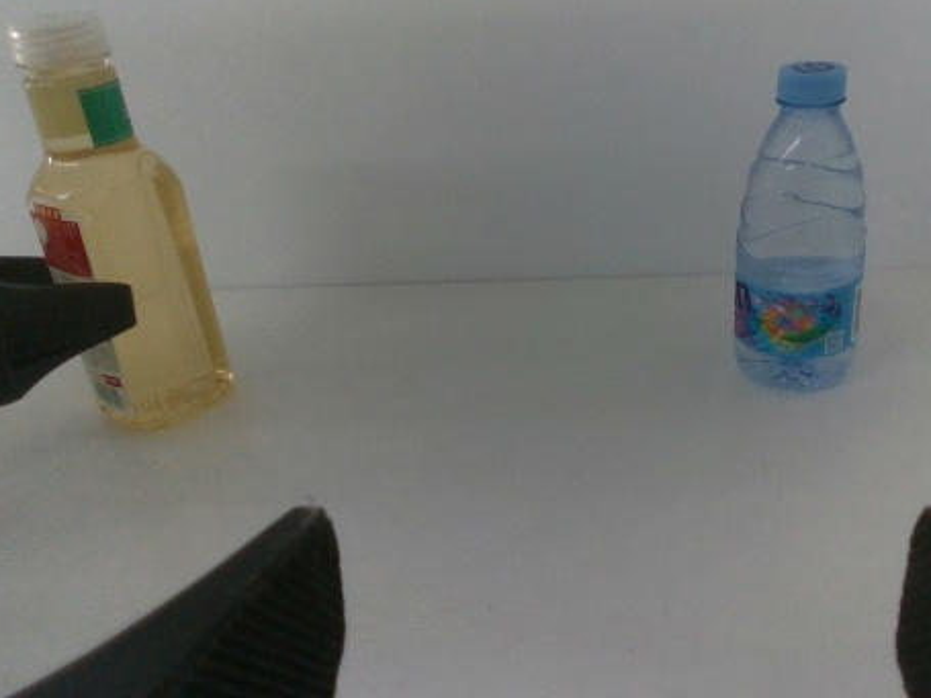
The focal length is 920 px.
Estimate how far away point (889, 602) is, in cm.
35.5
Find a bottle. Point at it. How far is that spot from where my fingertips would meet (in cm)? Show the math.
Where the fingertips would meet: pixel (624, 576), depth ~ 11.9 cm
Bottle: pixel (107, 203), depth ~ 44.1 cm
Ahead = object depth - fingertip depth = 44.1 - 11.9 = 32.2 cm
Right of the fingertips ~ -22.7 cm
Down from the fingertips ~ -9.1 cm
Total distance = sqrt(ahead**2 + right**2 + down**2) = sqrt(32.2**2 + (-22.7)**2 + (-9.1)**2) = 40.4 cm
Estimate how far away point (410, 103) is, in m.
0.605
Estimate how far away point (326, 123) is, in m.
0.616
